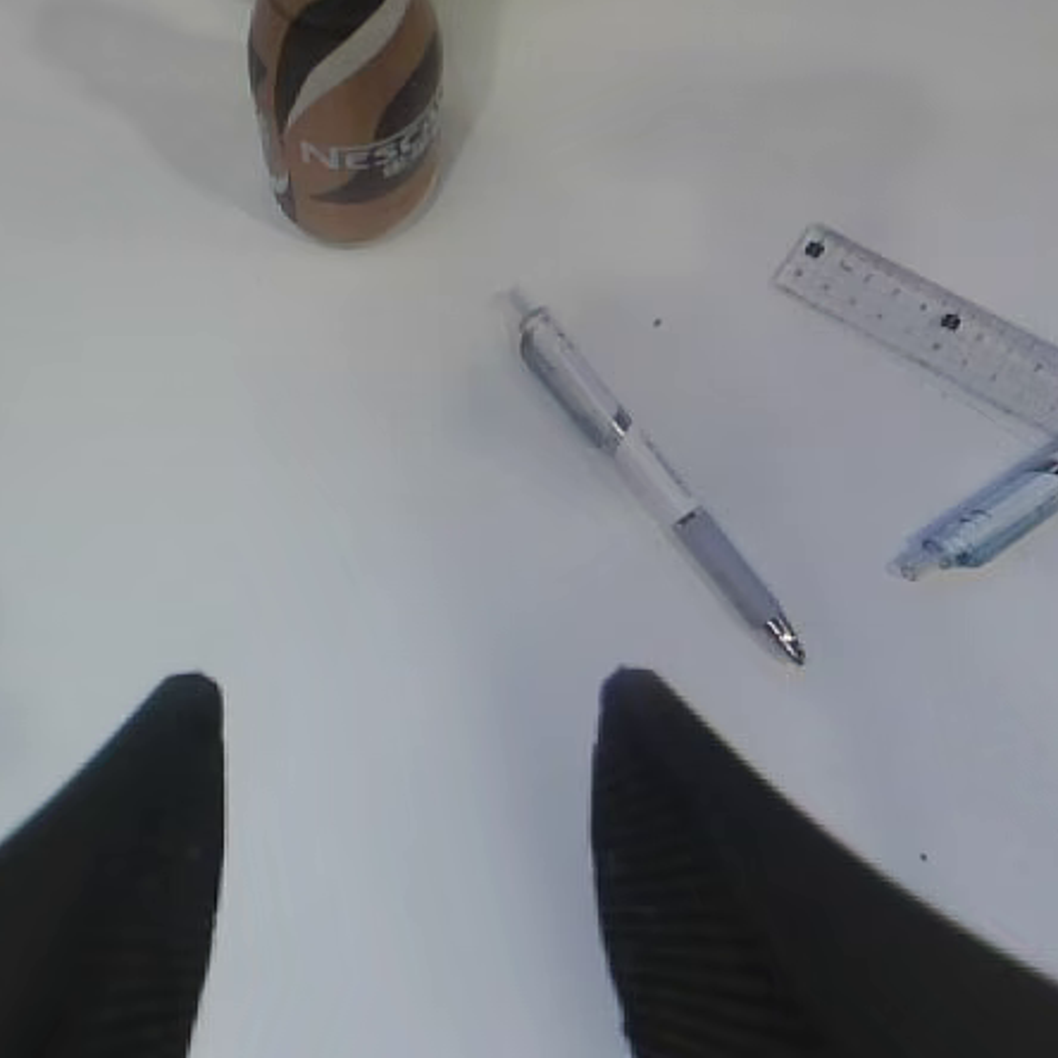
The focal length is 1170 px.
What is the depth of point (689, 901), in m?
0.089
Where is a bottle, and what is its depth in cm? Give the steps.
Position in the image: (346, 58)
Edge pixels: (251, 78), (439, 78)
Size in pixels = 439 − 251 = 188 px
Physical size ≈ 5.3 cm
Depth = focal length × physical size / size in pixels = 1170 × 5.3 / 188 = 33.0 cm
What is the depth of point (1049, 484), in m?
0.370
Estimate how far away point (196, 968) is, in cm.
10.7
